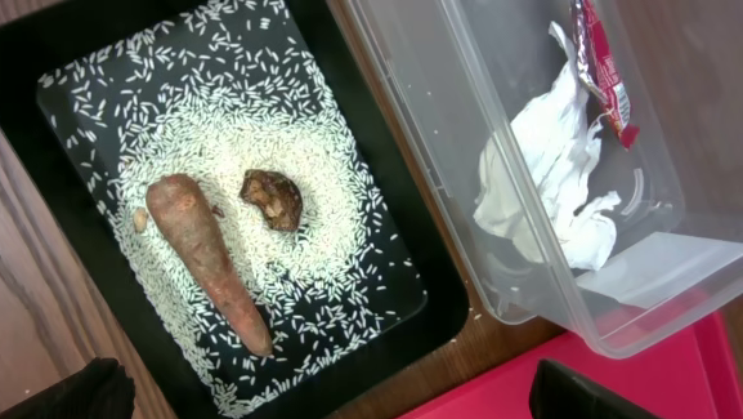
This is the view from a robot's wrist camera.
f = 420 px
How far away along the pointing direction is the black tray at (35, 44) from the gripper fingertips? 0.179 meters
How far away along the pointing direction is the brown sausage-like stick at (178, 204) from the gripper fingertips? 0.145 meters
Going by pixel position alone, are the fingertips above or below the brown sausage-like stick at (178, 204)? below
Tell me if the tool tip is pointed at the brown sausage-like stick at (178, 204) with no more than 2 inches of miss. no
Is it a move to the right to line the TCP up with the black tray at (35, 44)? no
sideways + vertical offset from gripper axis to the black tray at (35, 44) left by 0.162 meters / up by 0.065 meters
